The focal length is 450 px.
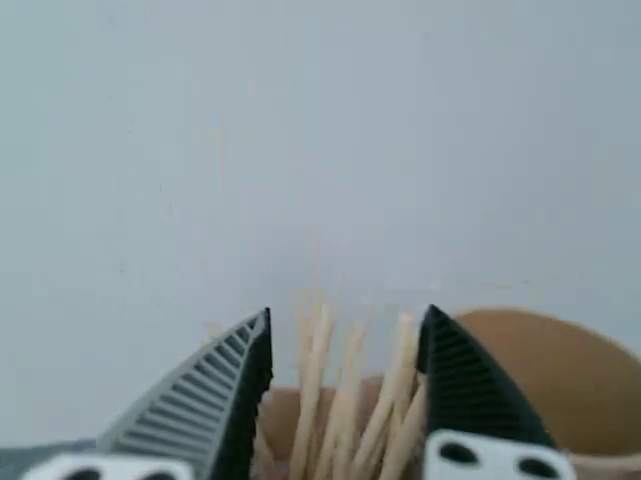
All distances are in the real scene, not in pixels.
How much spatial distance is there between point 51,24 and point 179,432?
29.0 cm

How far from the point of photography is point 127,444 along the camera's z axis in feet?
0.252

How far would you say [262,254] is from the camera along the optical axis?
0.354 meters

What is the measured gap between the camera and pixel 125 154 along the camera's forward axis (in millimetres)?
311

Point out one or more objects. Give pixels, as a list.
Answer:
- upright chopsticks (341, 401)

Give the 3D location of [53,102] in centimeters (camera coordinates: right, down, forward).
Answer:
(-17.2, -9.1, 29.2)

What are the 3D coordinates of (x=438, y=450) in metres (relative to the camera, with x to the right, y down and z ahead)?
(0.019, 0.034, 0.074)

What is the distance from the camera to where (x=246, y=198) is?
1.097ft

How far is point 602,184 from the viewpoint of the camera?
362 millimetres

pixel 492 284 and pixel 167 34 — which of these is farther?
pixel 492 284

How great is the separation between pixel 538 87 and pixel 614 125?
72 mm

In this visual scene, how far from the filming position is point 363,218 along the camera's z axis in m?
0.351

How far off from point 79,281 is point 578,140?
0.391 m

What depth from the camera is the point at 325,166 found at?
0.331 meters

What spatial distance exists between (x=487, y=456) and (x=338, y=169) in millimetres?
275

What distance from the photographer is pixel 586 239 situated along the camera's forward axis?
38.6cm
